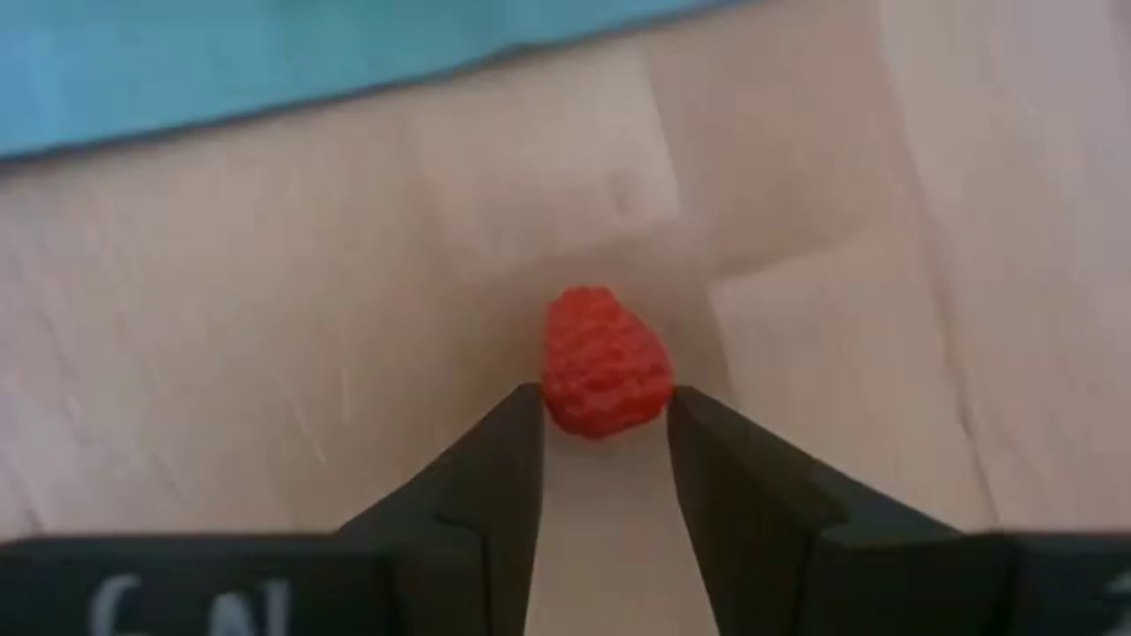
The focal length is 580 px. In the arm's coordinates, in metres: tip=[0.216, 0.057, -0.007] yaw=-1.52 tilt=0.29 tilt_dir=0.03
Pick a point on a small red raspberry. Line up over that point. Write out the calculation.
Small red raspberry: pixel (605, 361)
Where the gripper would land: (619, 412)
Offset right in the picture ≈ -0.003 m
Offset up in the picture ≈ 0.010 m
Picture right, in the arm's axes = (cos(yaw), sin(yaw)) = (cos(-1.52), sin(-1.52)) = (0.051, -0.999)
Picture up, in the arm's axes = (-sin(yaw), cos(yaw)) = (0.999, 0.051)
Move = offset right * picture right + offset up * picture up = -0.003 * (0.051, -0.999) + 0.010 * (0.999, 0.051) = (0.010, 0.004) m
Target = tip + move = (0.216, 0.057) + (0.010, 0.004) = (0.226, 0.061) m
Length of the move = sqrt(0.010^2 + 0.004^2) = 0.011 m
Lined up before moving (within 0.02 m)? 0.011 < 0.02, so yes
